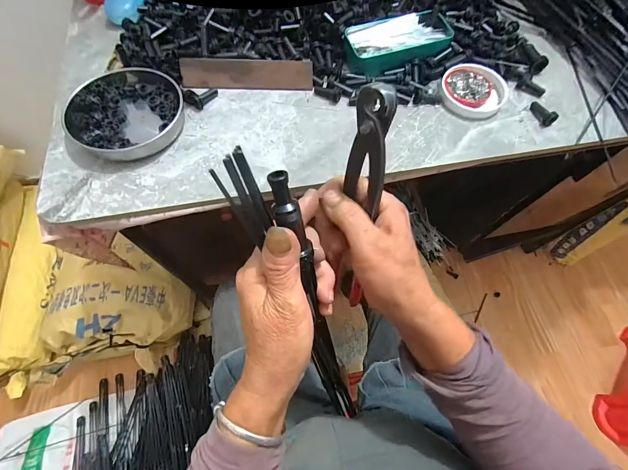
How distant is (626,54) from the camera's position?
18.46 inches

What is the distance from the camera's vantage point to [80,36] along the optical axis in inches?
19.90

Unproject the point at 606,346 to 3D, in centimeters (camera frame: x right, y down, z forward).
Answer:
(105.1, 40.0, 111.9)

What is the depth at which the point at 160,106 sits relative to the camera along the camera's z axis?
0.425m

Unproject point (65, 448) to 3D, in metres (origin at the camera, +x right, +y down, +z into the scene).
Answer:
(-0.731, 0.628, 0.913)

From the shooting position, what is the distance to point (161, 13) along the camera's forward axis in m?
0.484

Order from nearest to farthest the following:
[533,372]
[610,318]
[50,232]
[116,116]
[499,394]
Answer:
[499,394] → [50,232] → [116,116] → [533,372] → [610,318]

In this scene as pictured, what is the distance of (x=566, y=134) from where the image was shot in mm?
438

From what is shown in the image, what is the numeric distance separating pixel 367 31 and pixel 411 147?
197mm

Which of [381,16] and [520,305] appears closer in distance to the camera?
[381,16]

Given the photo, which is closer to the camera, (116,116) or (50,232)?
(50,232)

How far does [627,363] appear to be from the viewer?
1.016 m

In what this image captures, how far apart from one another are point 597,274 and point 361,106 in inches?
58.64

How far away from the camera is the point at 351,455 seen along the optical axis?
1.017 feet

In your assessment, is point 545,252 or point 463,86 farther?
point 545,252

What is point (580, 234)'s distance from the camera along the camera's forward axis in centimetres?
105.7

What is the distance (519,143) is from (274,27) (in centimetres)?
39.3

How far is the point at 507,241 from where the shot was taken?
1.175m

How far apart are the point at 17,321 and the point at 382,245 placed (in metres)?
1.170

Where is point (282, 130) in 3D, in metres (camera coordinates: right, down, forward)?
(-0.042, -0.140, 0.421)

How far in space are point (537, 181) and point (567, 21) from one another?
13.22 inches

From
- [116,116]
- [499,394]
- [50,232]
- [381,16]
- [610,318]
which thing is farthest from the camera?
[610,318]

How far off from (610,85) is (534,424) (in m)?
0.500
